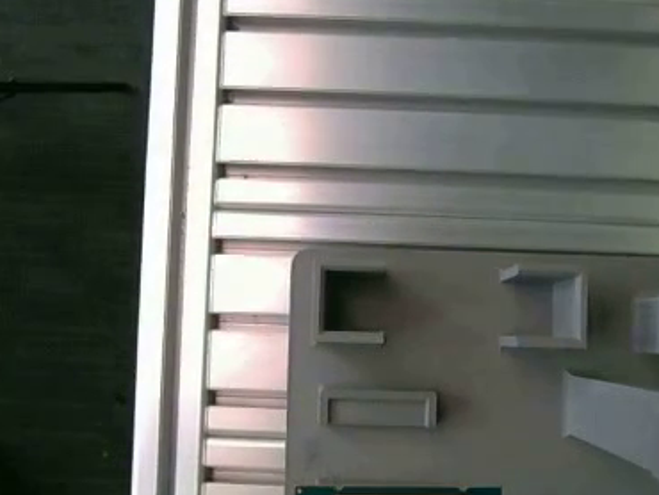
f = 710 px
How far away does the spot at [29, 292] sit from the point where this was shot? -> approx. 125.1 cm
From where this photo was taken, how far away is the spot at [465, 227]? -> approx. 37.4 cm
what depth is the spot at [84, 93] at -> approx. 129.3 cm
i need the depth for the spot at [469, 235] -> approx. 37.3 cm
Judging from the image, how far is the spot at [84, 93] from the spot at [469, 235]? -> approx. 108.4 cm
In three-dimensional space, how far apart are the spot at [465, 227] and the spot at [394, 150]? -> approx. 5.5 cm
How far is the spot at [102, 405] from me, looking through this camera? -> approx. 121.9 cm
please estimate depth for the spot at [394, 150] -> approx. 38.0 cm
